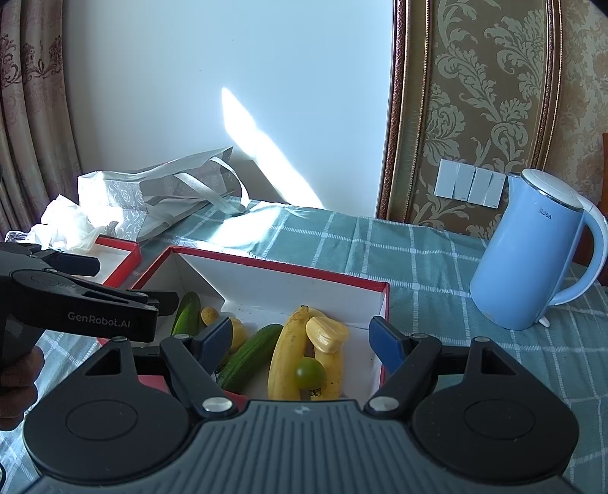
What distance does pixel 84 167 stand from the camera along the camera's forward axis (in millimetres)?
970

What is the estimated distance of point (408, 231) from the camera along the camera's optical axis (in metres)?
0.579

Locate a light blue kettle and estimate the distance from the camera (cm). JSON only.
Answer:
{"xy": [532, 258], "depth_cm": 30.6}

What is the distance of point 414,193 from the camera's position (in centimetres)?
62.4

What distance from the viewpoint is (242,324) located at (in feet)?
1.270

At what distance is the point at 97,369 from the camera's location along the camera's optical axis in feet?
0.200

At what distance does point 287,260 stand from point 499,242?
0.361m

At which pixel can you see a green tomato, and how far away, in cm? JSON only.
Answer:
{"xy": [310, 372], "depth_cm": 26.8}

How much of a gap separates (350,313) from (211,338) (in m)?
0.279

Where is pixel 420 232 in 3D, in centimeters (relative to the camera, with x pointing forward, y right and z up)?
(57.8, 25.6, 4.5)

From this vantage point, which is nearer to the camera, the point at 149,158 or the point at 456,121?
the point at 456,121

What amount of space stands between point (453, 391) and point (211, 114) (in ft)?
2.808

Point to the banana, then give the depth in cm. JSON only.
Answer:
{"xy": [289, 353], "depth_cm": 30.5}

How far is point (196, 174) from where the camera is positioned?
621 mm

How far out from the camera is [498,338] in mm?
350

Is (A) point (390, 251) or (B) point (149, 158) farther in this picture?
(B) point (149, 158)

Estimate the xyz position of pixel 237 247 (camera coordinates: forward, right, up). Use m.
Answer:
(0.528, -0.121, 0.010)

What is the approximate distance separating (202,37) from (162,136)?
14.14 inches

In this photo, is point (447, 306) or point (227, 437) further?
point (447, 306)

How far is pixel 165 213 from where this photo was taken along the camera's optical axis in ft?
1.929
